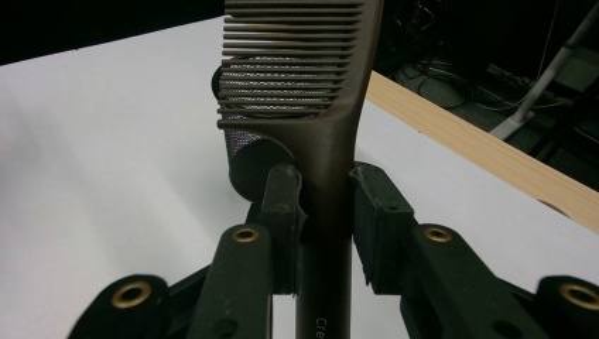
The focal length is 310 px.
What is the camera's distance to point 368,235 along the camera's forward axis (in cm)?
8.1

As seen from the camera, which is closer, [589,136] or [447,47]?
[589,136]

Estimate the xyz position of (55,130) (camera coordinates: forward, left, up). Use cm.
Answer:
(31.6, 25.3, 4.0)

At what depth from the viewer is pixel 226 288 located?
2.14 inches

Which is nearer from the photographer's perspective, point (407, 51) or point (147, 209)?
point (147, 209)

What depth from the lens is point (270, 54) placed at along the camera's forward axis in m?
0.097

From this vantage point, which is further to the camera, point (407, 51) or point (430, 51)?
point (430, 51)

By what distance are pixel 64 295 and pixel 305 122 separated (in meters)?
0.219

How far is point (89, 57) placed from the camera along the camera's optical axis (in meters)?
0.416

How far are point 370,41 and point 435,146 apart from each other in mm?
266

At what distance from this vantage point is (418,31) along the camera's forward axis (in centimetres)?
170.0

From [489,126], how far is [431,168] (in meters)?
1.357

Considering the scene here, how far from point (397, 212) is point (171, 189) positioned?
0.242m

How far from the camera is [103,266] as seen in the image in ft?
0.725

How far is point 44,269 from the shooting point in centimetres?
21.7

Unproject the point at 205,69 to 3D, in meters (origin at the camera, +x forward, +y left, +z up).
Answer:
(0.415, 0.126, 0.134)

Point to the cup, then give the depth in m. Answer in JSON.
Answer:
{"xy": [247, 163], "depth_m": 0.237}

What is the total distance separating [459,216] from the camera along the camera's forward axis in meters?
0.269
